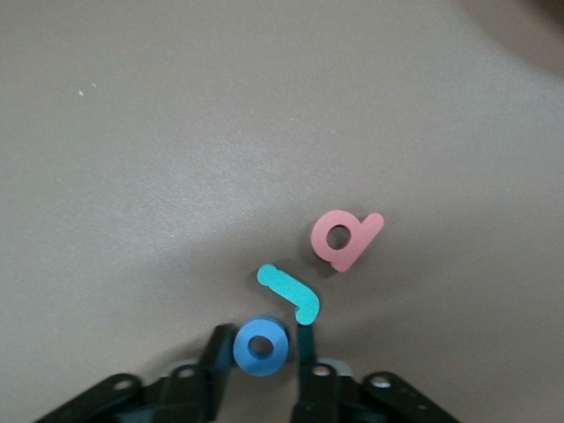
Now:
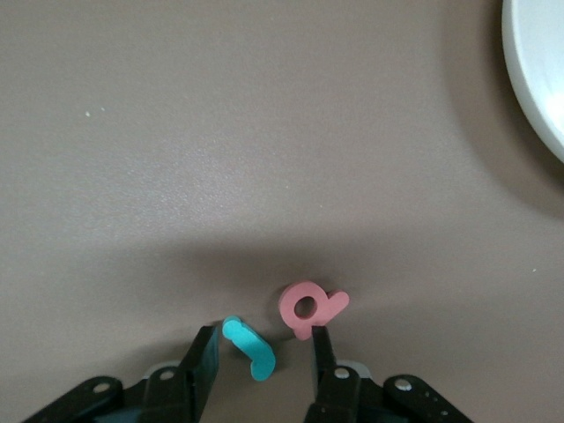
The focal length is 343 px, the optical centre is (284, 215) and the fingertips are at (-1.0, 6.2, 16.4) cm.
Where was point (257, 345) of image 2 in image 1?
[298, 288]
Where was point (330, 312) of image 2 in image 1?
[365, 237]
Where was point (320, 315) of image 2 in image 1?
[355, 241]
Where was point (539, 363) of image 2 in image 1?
out of view
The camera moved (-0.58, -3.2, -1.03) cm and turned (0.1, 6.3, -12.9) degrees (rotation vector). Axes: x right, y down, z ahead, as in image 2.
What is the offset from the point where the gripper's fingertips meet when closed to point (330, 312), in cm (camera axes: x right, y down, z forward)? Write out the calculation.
Same point in image 1: (365, 237)
Lens distortion: small
With the camera's turn undone = (365, 237) rotated by (-0.1, -6.3, 12.9) degrees = (320, 250)
Disparity in y = 250 - 312 = -62 px
Pixels from centre = 250 - 215 = 35 px
Depth = (focal length * move down - pixels from centre * move ahead) / disparity = (343 * (-3.2) - 35 * (-1.03)) / (-62) = (-1097.6 - (-36.05)) / (-62) = -1061.55 / (-62) = 17.1 cm
Right of the camera = (x - centre x) * depth / focal length = (330 - 284) * 17.1 / 343 = 2.3 cm
Down from the camera = (y - centre y) * depth / focal length = (312 - 215) * 17.1 / 343 = 4.8 cm
From the fingertips = (right, down, depth) - fingertips = (2.3, 4.8, 17.1) - (-1.0, 6.2, 16.4) = (3.3, -1.4, 0.7) cm
Between the fingers? maybe
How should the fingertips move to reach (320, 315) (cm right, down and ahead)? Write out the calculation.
Same point in image 1: (355, 241)
Lens distortion: small
With the camera's turn undone = (355, 241) rotated by (-0.1, -6.3, 12.9) degrees = (309, 252)
Disparity in y = 252 - 315 = -63 px
Pixels from centre = 252 - 215 = 37 px
Depth = (focal length * move down - pixels from centre * move ahead) / disparity = (343 * (-3.2) - 37 * (-1.03)) / (-63) = (-1097.6 - (-38.11)) / (-63) = -1059.49 / (-63) = 16.8 cm
Right of the camera = (x - centre x) * depth / focal length = (320 - 284) * 16.8 / 343 = 1.8 cm
Down from the camera = (y - centre y) * depth / focal length = (315 - 215) * 16.8 / 343 = 4.9 cm
From the fingertips = (right, down, depth) - fingertips = (1.8, 4.9, 16.8) - (-1.0, 6.2, 16.4) = (2.8, -1.3, 0.4) cm
Between the fingers? maybe
